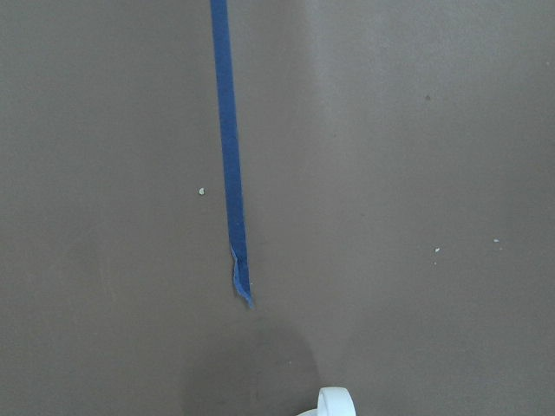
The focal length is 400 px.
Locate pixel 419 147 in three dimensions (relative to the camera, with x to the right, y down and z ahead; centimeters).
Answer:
(8.3, -3.7, 23.8)

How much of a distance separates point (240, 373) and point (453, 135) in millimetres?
188

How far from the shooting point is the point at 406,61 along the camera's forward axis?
241 mm

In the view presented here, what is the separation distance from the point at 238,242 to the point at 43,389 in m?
0.137

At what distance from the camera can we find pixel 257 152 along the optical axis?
0.764 ft

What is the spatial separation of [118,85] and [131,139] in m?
0.032

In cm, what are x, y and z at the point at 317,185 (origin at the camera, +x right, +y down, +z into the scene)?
(2.3, -1.4, 23.4)

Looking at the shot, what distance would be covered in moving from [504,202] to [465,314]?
71 mm

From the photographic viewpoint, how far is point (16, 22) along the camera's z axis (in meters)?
0.232

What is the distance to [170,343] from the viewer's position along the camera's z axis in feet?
0.750

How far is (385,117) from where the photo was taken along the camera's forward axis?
23.7 cm

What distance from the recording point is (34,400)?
225 millimetres

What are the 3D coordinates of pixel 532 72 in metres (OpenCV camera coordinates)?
(0.156, -0.085, 0.247)

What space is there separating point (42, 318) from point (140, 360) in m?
0.060

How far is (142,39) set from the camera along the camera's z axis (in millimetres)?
234

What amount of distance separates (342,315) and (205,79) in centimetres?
15.9

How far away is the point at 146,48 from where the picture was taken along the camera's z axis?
233 mm

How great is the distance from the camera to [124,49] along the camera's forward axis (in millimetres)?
233
